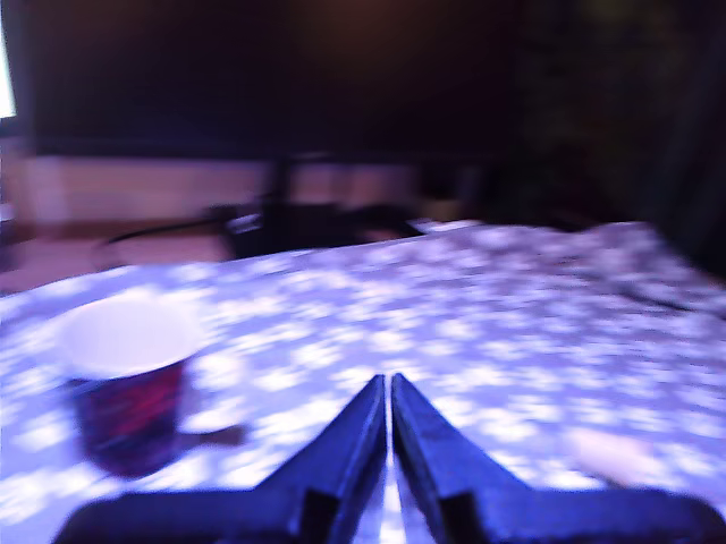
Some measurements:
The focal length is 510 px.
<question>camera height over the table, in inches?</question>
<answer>The lens's height over the table is 9.9 inches.</answer>
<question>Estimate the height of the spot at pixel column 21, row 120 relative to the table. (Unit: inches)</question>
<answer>The spot at pixel column 21, row 120 is 5.3 inches above the table.</answer>
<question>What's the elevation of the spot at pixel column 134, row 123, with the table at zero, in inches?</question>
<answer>The spot at pixel column 134, row 123 is 5.3 inches above the table.</answer>
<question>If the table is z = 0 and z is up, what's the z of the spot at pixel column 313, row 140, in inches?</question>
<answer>The spot at pixel column 313, row 140 is 4.9 inches above the table.</answer>
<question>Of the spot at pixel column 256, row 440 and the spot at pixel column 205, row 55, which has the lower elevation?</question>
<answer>The one that's lower is the spot at pixel column 256, row 440.</answer>
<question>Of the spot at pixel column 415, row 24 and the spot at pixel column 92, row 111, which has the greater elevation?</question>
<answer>The one that's higher is the spot at pixel column 415, row 24.</answer>
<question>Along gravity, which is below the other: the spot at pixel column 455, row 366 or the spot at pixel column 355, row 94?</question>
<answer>Of the spot at pixel column 455, row 366 and the spot at pixel column 355, row 94, the spot at pixel column 455, row 366 is lower.</answer>
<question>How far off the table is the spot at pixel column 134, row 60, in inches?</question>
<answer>The spot at pixel column 134, row 60 is 7.5 inches above the table.</answer>
